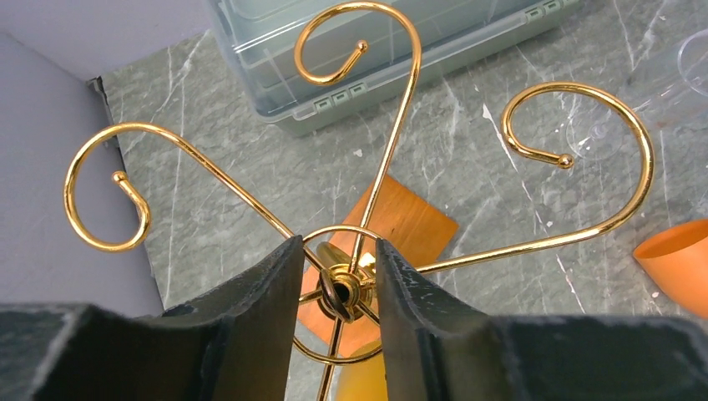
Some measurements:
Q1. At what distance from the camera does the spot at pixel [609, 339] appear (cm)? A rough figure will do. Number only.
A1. 3

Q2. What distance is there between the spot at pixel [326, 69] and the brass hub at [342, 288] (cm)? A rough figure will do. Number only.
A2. 27

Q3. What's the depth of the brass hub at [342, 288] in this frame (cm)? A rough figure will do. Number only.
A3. 15

